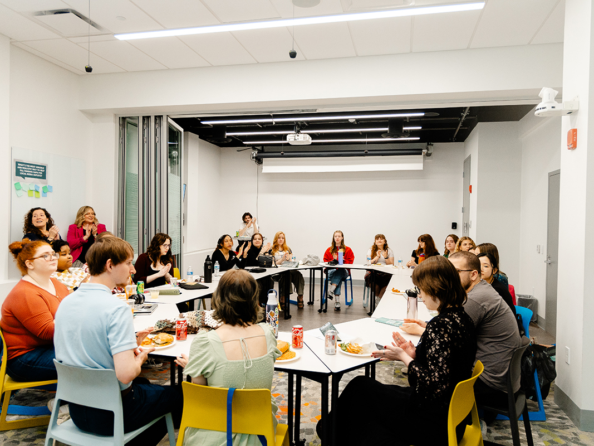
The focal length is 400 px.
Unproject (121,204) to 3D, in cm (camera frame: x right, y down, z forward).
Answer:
(-270, -28, 616)

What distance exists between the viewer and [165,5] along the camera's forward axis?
12.8 ft

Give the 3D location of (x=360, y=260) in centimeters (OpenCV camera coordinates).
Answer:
(156, 92, 983)

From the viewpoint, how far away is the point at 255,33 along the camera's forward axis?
173 inches

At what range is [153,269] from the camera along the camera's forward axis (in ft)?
15.6

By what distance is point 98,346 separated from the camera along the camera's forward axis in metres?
1.82

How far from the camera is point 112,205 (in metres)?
6.08

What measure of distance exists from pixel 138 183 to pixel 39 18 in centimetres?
252

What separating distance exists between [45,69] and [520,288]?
7956 mm

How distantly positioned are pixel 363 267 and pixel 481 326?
13.5ft

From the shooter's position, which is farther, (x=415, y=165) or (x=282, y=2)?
(x=415, y=165)

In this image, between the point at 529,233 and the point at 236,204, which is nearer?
the point at 529,233

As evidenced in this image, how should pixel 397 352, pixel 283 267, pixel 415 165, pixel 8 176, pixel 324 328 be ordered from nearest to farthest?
pixel 397 352 < pixel 324 328 < pixel 8 176 < pixel 283 267 < pixel 415 165

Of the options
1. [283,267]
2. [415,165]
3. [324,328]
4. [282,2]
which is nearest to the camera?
[324,328]

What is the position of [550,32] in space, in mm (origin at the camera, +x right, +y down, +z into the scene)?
(2697, -2020, 4264)

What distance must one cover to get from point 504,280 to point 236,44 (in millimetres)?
3828

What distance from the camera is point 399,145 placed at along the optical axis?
9360 mm

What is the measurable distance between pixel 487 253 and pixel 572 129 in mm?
1166

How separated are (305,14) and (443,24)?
1422 millimetres

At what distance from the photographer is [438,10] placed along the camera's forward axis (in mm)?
3685

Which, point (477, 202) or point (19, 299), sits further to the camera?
point (477, 202)

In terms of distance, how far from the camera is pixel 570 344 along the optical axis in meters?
3.07

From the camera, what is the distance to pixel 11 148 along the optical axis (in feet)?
15.5
